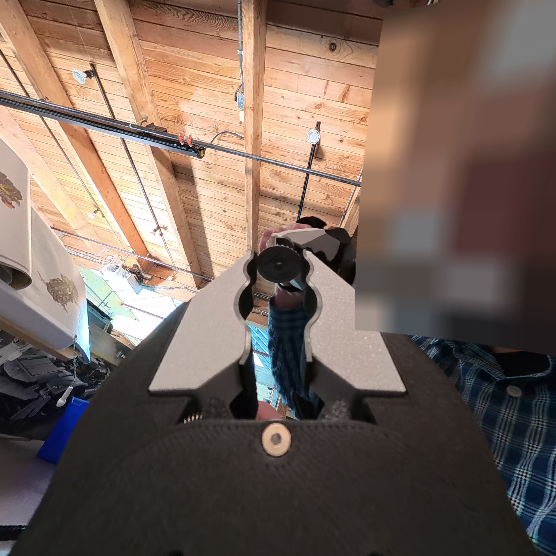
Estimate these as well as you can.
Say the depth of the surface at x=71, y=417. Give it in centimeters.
47.3 cm.
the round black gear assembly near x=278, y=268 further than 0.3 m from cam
Nope.
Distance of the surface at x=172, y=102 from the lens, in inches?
98.2 in.
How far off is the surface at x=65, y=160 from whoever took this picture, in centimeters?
368.3 cm.
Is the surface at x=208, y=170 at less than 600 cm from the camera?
Yep.
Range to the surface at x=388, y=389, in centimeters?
6.3 cm.
